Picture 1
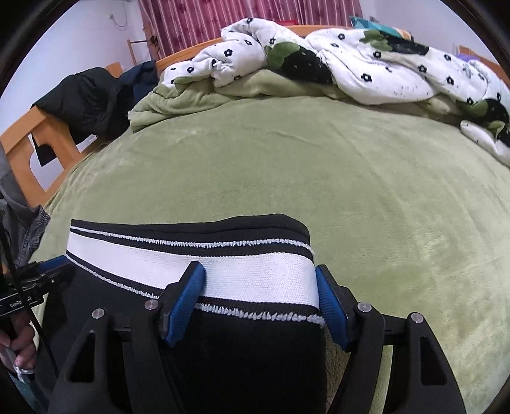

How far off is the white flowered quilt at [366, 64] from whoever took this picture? 32.0 cm.
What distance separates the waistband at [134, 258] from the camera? 13.7 cm.
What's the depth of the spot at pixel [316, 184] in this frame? 20.9 cm.
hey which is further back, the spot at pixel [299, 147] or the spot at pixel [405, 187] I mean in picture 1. The spot at pixel [299, 147].
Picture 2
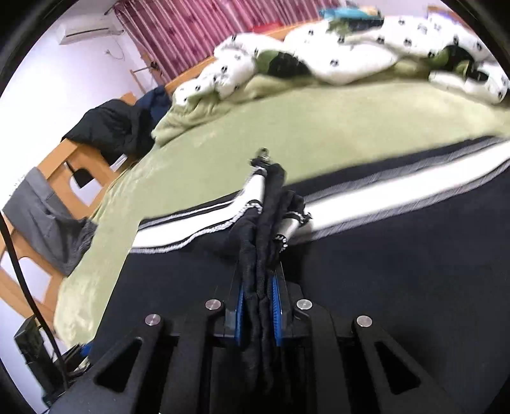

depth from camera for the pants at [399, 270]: 11.4 cm.
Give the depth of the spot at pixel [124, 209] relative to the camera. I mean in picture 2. 49.3 cm.
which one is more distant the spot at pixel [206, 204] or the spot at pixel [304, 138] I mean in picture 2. The spot at pixel [304, 138].
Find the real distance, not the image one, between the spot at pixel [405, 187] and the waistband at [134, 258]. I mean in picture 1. 29.1 cm.
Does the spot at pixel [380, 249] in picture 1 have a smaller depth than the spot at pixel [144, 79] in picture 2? Yes.
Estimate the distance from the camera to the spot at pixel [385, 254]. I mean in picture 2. 12.6 cm.
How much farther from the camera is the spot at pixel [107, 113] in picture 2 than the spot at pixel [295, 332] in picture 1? 56.2 cm.
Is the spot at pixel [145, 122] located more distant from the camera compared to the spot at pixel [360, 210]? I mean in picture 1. Yes.
